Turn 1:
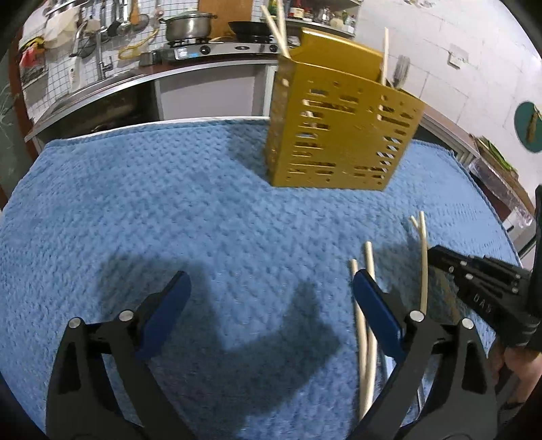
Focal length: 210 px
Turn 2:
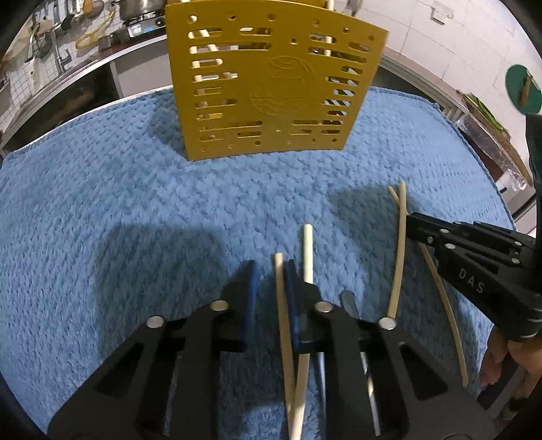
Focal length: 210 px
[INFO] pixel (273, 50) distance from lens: 0.100 m
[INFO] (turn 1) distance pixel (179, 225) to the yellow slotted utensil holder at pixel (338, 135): 0.167 m
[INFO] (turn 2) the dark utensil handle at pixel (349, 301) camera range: 0.120 m
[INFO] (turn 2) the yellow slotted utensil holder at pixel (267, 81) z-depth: 0.120 m
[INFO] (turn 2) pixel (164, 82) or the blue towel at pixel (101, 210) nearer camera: the blue towel at pixel (101, 210)
